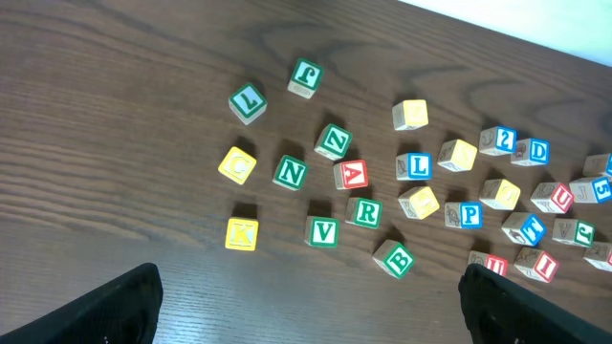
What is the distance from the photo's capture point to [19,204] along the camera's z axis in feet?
0.999

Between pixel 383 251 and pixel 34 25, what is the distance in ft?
1.468

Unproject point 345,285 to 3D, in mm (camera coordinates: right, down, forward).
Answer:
(44, 132, 365)

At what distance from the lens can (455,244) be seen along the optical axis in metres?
0.398

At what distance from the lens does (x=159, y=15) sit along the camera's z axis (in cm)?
34.7

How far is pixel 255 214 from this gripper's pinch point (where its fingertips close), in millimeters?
262

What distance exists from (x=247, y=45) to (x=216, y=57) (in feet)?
0.127

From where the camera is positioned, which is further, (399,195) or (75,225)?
(399,195)

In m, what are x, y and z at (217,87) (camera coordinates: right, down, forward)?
(-0.103, -0.097, 0.353)

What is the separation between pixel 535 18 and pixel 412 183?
278mm

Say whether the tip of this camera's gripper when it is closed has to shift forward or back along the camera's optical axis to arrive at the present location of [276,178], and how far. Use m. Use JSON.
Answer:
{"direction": "forward", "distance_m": 0.233}

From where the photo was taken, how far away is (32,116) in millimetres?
313

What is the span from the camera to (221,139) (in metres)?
0.349

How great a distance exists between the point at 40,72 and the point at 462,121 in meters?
0.495

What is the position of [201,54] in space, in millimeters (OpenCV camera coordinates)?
(-122, -135, 353)

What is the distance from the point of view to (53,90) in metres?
0.319

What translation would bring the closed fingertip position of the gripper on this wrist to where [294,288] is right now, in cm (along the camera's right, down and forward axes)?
(-1.5, 9.7, 25.7)

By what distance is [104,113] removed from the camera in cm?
32.7

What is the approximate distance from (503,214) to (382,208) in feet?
0.581

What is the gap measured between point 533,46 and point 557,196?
223mm

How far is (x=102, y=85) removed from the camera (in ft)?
1.079

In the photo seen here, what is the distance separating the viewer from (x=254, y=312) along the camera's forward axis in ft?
1.121

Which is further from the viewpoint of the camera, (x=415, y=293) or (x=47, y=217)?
(x=415, y=293)

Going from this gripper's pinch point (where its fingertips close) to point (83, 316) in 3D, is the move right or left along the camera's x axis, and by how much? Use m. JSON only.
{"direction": "left", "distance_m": 0.045}

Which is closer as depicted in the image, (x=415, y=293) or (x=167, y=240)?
(x=167, y=240)
